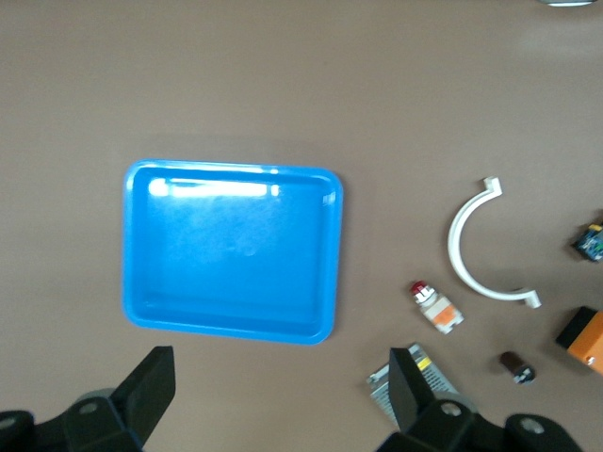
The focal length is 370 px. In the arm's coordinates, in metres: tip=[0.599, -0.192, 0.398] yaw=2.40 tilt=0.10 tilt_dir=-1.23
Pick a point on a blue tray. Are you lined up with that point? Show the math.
Blue tray: pixel (231, 245)
Going straight down, the gripper lands at: (321, 259)
Error right in the image: about -0.145 m
Error up in the image: about 0.023 m
Image right, in the arm's axes = (cos(yaw), sin(yaw)) = (cos(2.40), sin(2.40)) = (-0.737, 0.675)
Image up, in the arm's axes = (-sin(yaw), cos(yaw)) = (-0.675, -0.737)
Move = error right * image right + error up * image up = -0.145 * (-0.737, 0.675) + 0.023 * (-0.675, -0.737) = (0.091, -0.115) m
Target = tip + move = (0.599, -0.192) + (0.091, -0.115) = (0.690, -0.307) m
Length of the move = sqrt(0.091^2 + (-0.115)^2) = 0.147 m
Lined up (within 0.02 m)? 0.147 >= 0.02, so no
